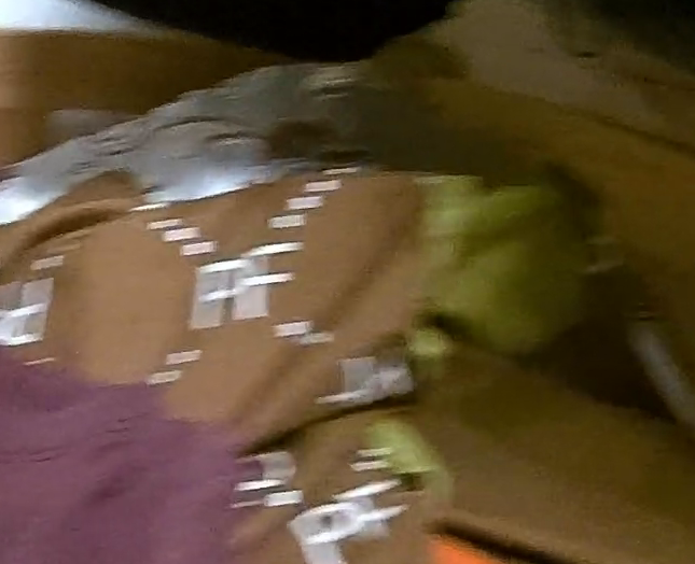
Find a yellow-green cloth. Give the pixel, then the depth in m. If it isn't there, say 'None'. (x=495, y=257), 0.319 m
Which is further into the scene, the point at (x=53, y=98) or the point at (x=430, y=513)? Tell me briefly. The point at (x=53, y=98) lies farther out.
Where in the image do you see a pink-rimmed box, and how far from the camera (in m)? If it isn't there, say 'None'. None
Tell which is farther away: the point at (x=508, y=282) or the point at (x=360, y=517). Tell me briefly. The point at (x=508, y=282) is deeper.
